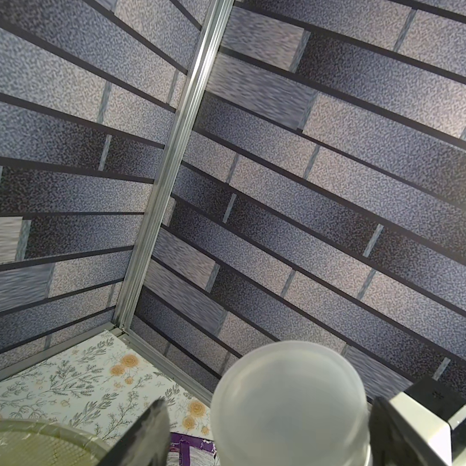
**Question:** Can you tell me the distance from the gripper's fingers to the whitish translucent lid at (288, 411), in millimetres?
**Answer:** 8 mm

